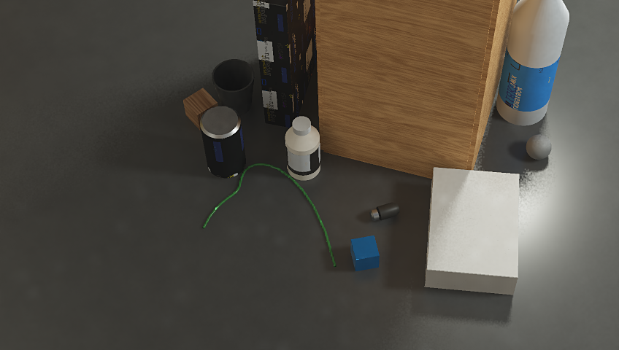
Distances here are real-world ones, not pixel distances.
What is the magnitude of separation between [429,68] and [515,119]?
0.332 m

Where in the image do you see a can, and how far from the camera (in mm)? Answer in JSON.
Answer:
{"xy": [223, 141], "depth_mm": 1749}

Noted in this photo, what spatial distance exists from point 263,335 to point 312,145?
1.037 feet

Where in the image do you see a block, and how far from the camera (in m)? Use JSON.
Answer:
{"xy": [198, 106], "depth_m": 1.874}

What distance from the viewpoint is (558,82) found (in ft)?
6.354

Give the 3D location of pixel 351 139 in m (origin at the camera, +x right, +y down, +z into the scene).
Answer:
(0.070, -0.059, 1.809)

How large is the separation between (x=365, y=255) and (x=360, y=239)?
0.030 metres

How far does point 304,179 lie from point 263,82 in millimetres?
176

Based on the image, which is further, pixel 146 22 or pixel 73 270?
pixel 146 22

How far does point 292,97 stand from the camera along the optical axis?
1.822 metres

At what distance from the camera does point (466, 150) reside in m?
1.734

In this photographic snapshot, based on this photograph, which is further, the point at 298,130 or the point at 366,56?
the point at 298,130

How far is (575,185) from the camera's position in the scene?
1.813m

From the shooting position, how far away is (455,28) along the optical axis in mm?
1513

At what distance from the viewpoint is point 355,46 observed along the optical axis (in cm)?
161.3

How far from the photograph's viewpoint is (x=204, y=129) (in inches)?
68.78

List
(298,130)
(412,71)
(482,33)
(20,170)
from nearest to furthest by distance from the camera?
(482,33) < (412,71) < (298,130) < (20,170)

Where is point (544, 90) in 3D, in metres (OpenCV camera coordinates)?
(0.390, -0.140, 1.813)

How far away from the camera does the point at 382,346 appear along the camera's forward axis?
165.8 cm
